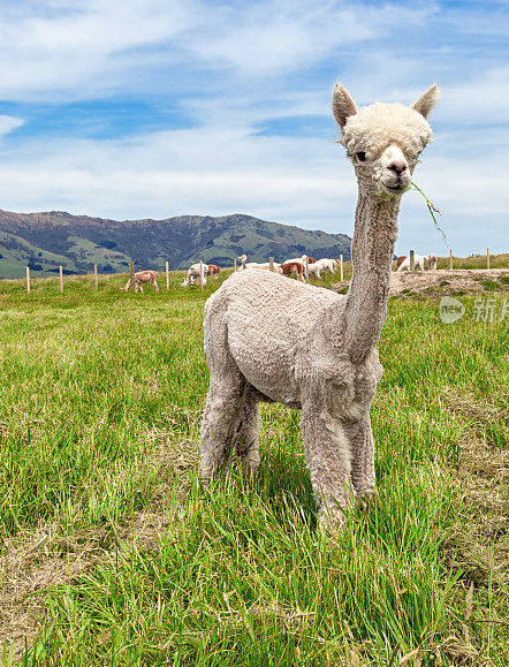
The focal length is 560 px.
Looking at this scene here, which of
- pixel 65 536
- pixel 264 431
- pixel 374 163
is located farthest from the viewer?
pixel 264 431

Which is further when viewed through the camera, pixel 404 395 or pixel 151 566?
pixel 404 395

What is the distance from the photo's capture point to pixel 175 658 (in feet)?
6.91

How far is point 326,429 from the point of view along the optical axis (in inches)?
117

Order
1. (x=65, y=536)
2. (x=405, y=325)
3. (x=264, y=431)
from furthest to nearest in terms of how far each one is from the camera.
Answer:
1. (x=405, y=325)
2. (x=264, y=431)
3. (x=65, y=536)

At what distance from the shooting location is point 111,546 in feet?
11.7

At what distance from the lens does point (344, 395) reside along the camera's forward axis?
293 centimetres

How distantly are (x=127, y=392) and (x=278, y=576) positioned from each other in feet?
12.8

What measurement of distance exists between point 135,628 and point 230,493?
44.3 inches

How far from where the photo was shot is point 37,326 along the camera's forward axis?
12.9 m

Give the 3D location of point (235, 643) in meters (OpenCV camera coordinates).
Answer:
(-0.07, 1.18, 2.18)

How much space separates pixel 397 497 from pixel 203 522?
3.59 ft

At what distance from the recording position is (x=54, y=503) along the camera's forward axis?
161 inches

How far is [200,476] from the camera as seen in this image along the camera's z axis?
158 inches

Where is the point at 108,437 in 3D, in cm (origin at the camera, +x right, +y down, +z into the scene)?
(-126, 90, 498)

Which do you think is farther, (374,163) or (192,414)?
(192,414)

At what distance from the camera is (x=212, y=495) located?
11.4 ft

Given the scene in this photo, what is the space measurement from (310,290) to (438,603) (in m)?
1.95

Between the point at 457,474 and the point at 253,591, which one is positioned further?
the point at 457,474

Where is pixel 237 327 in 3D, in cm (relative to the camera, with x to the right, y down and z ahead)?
(-10, -4, 360)

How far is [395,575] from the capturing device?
2.39 metres

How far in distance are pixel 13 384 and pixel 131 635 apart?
4867 mm

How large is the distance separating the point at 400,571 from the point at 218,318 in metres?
2.07
